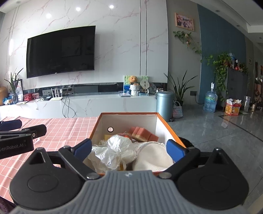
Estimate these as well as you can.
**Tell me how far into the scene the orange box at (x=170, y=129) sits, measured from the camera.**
0.33m

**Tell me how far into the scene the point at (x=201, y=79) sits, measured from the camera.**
2.10m

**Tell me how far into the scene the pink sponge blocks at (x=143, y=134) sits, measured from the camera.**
0.36m

